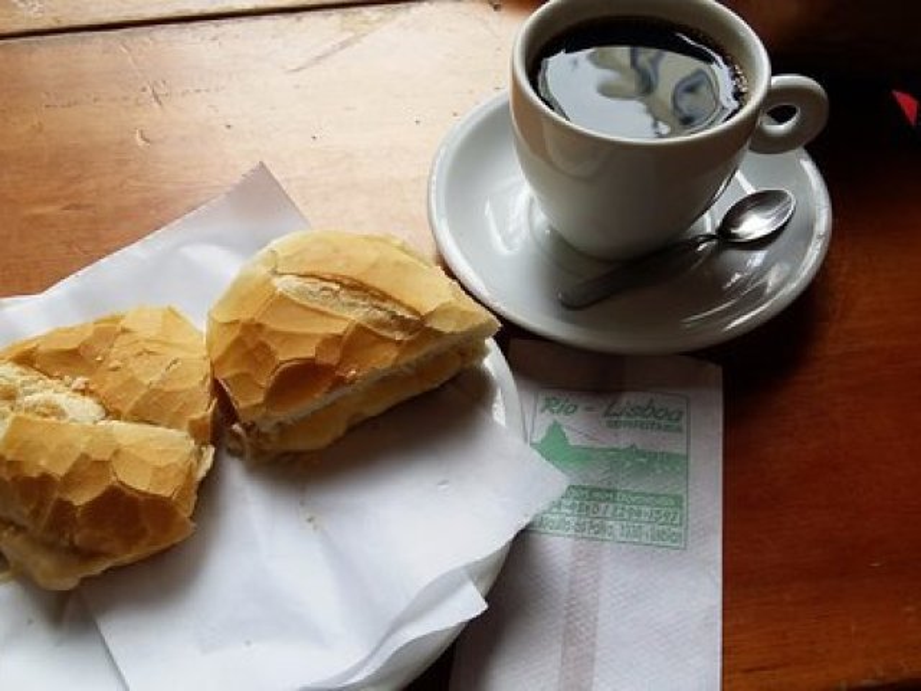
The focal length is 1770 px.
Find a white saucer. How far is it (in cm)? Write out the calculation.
Position in the image: (547, 264)
Edges: (429, 218), (809, 281)
Apparent size = √((809 - 429)² + (281 - 218)²) = 385 px
True size ≈ 14.0 cm
Depth = focal length · true size / apparent size = 1770 · 14.0 / 385 = 64.4 cm
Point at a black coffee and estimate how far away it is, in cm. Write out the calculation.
Position in the image: (636, 78)
Edges: (533, 69), (743, 89)
Apparent size = √((743 - 533)² + (89 - 69)²) = 211 px
True size ≈ 7.5 cm
Depth = focal length · true size / apparent size = 1770 · 7.5 / 211 = 62.9 cm
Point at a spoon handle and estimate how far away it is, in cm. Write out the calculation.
Position in the image: (628, 274)
Edges: (561, 304), (714, 235)
Apparent size = √((714 - 561)² + (304 - 235)²) = 168 px
True size ≈ 6.0 cm
Depth = focal length · true size / apparent size = 1770 · 6.0 / 168 = 63.2 cm
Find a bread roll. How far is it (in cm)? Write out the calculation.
Position in the image: (336, 337)
Edges: (215, 375), (465, 294)
Apparent size = √((465 - 215)² + (375 - 294)²) = 263 px
True size ≈ 8.6 cm
Depth = focal length · true size / apparent size = 1770 · 8.6 / 263 = 57.9 cm
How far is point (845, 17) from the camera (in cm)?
68.0
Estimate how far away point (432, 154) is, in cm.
68.6
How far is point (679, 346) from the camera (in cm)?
60.9
